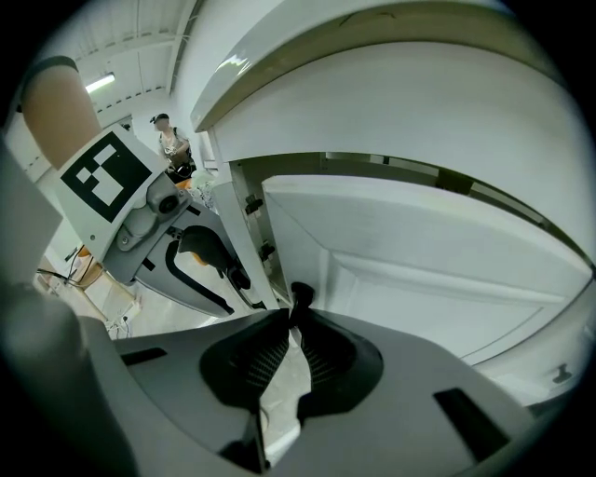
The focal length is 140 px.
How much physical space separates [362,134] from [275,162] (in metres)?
0.38

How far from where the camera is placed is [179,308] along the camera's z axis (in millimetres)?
686

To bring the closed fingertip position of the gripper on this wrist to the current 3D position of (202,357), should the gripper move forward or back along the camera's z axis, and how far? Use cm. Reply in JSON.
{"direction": "back", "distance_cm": 6.4}

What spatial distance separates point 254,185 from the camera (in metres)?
0.39

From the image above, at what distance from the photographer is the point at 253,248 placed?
4.66 inches

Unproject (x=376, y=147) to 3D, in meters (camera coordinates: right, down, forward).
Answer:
(0.064, -0.072, 0.089)

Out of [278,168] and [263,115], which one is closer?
[263,115]

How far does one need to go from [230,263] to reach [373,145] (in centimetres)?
17.3

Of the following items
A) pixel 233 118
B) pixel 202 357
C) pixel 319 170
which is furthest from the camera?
pixel 319 170

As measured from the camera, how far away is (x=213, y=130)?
0.25 metres

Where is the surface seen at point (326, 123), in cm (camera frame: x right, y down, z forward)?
(2.8, -10.6, 10.4)

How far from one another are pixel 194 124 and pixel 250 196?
232 millimetres

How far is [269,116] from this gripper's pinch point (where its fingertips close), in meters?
0.21

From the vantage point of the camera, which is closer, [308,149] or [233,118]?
[308,149]

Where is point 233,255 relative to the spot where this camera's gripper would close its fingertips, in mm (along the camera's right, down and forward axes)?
(-62, -35, 41)

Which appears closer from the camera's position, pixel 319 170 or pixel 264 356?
pixel 264 356

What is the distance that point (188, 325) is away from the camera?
0.60 meters

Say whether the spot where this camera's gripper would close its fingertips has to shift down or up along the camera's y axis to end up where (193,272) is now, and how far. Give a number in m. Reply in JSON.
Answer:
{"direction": "down", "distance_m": 0.196}

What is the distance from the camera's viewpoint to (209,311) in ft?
0.36

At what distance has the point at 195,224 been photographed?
12.1 cm

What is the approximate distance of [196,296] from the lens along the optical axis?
106mm

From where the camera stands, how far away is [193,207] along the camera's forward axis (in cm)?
12.3

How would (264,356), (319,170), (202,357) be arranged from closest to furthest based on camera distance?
(202,357)
(264,356)
(319,170)

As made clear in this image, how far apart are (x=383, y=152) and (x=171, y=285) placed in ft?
0.67

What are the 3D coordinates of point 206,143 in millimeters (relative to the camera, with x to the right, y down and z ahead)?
(-1115, -1217, 1378)

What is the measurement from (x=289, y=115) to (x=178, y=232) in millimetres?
166

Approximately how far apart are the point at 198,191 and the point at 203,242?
624mm
